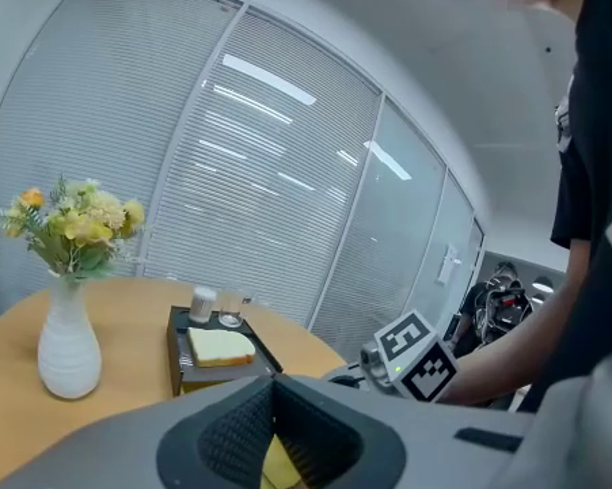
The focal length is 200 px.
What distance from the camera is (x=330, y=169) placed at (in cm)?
126.8

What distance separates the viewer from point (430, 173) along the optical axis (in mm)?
1847

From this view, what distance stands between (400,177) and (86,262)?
187.8 centimetres

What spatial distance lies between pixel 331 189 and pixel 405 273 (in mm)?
1114

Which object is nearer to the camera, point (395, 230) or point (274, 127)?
point (274, 127)

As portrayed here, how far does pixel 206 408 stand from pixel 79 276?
268 mm

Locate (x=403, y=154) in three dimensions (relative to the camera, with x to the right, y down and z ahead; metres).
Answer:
(0.809, -0.741, 1.609)

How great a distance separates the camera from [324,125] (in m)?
1.207

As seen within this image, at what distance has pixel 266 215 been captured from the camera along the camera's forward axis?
1.102m

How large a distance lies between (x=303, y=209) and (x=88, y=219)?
1.082 meters

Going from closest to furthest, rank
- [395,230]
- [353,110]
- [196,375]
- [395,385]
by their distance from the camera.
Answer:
[395,385], [196,375], [353,110], [395,230]

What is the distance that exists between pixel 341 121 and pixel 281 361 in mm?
1381

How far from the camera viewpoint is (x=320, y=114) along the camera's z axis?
3.878 ft

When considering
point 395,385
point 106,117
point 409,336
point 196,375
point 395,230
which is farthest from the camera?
point 395,230

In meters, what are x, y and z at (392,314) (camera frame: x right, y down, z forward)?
(0.852, 0.650, 1.879)

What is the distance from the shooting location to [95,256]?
0.598 ft

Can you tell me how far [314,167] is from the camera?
1.209 metres

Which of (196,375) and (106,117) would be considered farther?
(106,117)

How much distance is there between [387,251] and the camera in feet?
5.441

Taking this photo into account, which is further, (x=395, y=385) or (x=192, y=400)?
(x=395, y=385)

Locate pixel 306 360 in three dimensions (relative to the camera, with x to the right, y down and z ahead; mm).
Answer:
(10, 357, 576)

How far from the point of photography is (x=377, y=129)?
1.413m

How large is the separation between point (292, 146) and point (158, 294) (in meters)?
1.009
